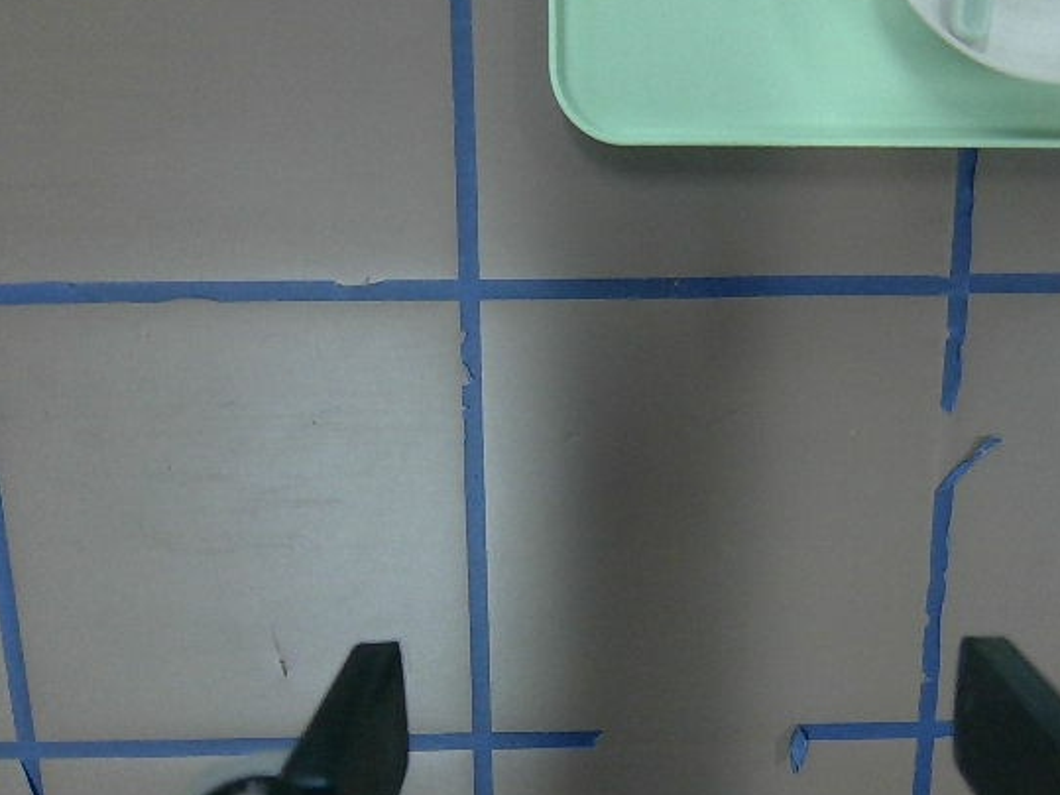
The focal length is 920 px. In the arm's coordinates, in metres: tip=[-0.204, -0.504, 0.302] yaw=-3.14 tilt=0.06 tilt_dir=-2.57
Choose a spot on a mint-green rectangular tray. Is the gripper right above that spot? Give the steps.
Mint-green rectangular tray: pixel (667, 58)
Going straight down, the gripper lands at: (615, 414)
Error right in the picture ≈ 0.026 m
Error up in the picture ≈ 0.165 m
Picture right, in the arm's axes = (cos(yaw), sin(yaw)) = (cos(-3.14), sin(-3.14)) = (-1.000, -0.002)
Picture up, in the arm's axes = (-sin(yaw), cos(yaw)) = (0.002, -1.000)
Move = error right × picture right + error up × picture up = 0.026 × (-1.000, -0.002) + 0.165 × (0.002, -1.000) = (-0.026, -0.165) m
Goal = tip + move = (-0.204, -0.504) + (-0.026, -0.165) = (-0.230, -0.669) m
Distance to move = √((-0.026)² + (-0.165)²) = 0.167 m
Lined up (within 0.02 m)? 0.167 ≥ 0.02, so no
